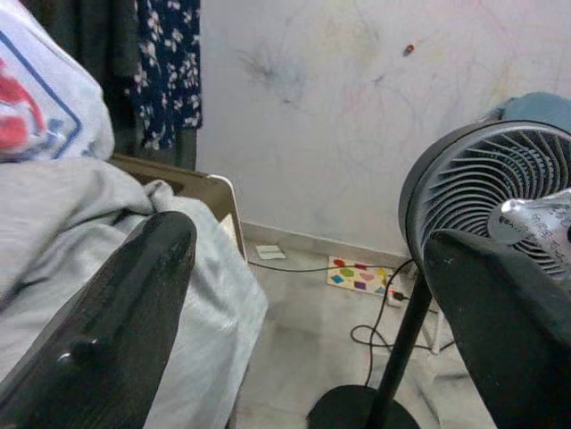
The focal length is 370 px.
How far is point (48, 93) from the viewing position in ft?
0.970

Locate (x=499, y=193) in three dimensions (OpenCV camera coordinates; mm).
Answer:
(280, -30, 481)

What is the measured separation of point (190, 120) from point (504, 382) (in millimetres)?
1179

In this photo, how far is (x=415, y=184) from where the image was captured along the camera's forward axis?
0.498 m

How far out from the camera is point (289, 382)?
98.9cm

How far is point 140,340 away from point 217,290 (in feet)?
0.579

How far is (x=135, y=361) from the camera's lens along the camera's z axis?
0.067 meters

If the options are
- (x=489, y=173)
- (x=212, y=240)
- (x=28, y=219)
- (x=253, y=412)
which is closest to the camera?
(x=28, y=219)

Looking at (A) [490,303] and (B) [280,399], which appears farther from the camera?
(B) [280,399]

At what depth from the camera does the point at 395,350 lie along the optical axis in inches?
29.20

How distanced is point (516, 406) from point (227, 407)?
0.216 meters

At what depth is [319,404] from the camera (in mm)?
918

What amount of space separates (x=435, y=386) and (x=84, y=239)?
43.16 inches

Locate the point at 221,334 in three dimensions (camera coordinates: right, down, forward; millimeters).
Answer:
(-42, 75, 230)

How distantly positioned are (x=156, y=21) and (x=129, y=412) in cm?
94.4

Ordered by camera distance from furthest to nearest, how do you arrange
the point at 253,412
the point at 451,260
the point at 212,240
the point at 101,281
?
the point at 253,412
the point at 212,240
the point at 451,260
the point at 101,281

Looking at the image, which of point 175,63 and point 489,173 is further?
point 175,63

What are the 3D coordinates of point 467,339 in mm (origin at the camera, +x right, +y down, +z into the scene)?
(41, 28, 83)

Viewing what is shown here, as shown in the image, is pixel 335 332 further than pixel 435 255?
Yes

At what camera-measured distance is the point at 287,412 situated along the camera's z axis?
912 mm

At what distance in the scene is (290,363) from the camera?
3.436 feet

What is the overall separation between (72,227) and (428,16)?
4.256 ft

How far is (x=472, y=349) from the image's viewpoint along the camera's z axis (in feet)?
0.266
